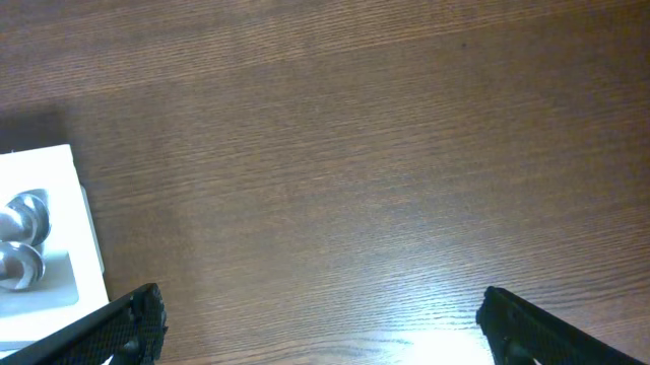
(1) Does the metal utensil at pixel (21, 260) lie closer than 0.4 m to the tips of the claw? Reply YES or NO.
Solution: YES
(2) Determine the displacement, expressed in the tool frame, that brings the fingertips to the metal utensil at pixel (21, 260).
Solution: left 0.229 m, then down 0.087 m, then forward 0.128 m
